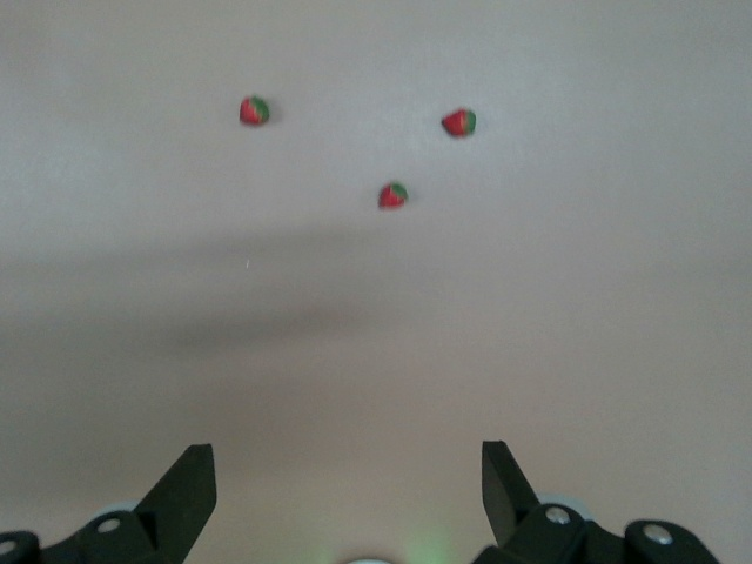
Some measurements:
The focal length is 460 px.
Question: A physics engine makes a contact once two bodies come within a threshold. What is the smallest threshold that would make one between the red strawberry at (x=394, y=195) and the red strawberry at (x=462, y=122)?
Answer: 3.3 inches.

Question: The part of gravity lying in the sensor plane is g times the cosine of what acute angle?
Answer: 77°.

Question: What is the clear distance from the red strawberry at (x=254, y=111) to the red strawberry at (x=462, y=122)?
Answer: 8.2 inches.

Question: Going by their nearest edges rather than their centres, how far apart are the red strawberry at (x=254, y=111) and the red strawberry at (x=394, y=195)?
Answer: 6.3 inches.

